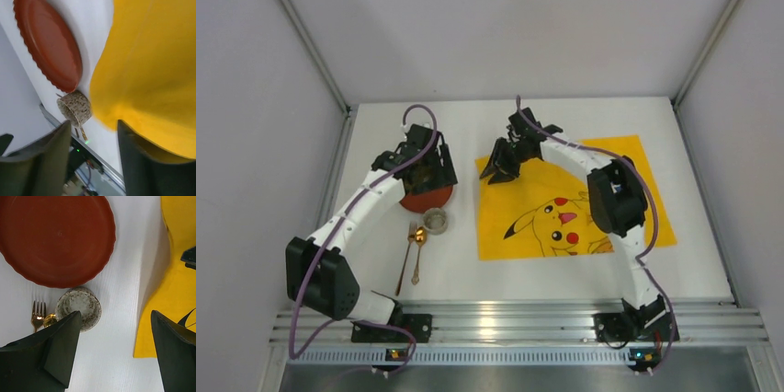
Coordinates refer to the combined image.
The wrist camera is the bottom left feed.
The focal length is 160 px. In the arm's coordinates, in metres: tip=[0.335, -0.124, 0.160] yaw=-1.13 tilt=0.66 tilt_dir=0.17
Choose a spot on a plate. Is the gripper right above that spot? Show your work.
Plate: pixel (53, 237)
Where the gripper would land: (100, 286)
Error right in the image ≈ -0.073 m
Error up in the image ≈ 0.084 m
Image right, in the arm's axes = (cos(yaw), sin(yaw)) = (cos(-1.13), sin(-1.13)) = (0.427, -0.904)
Image up, in the arm's axes = (-sin(yaw), cos(yaw)) = (0.904, 0.427)
Move = error right · image right + error up · image up = -0.073 · (0.427, -0.904) + 0.084 · (0.904, 0.427) = (0.045, 0.102) m
Target = tip + move = (0.335, -0.124) + (0.045, 0.102) = (0.380, -0.022) m
Length of the move = √(0.045² + 0.102²) = 0.111 m
Lined up (within 0.02 m)? 0.111 ≥ 0.02, so no
